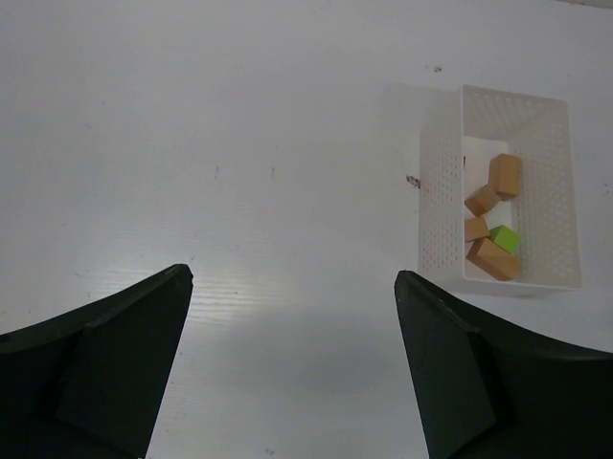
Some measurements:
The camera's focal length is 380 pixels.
Say which is nearer to the lens: the spot at <533, 87> or the spot at <533, 177>.
the spot at <533, 177>
Give the 3D distance separating the box at <441, 191> and the spot at <533, 177>. I need it in cm.
12.5 cm
Please report the distance between the lens and the crowded blocks at <494, 259>. I need it in cm.
41.9 cm
In the actual world, the crowded blocks at <494, 259> is how far from the spot at <533, 87>, in cm?
26.5 cm
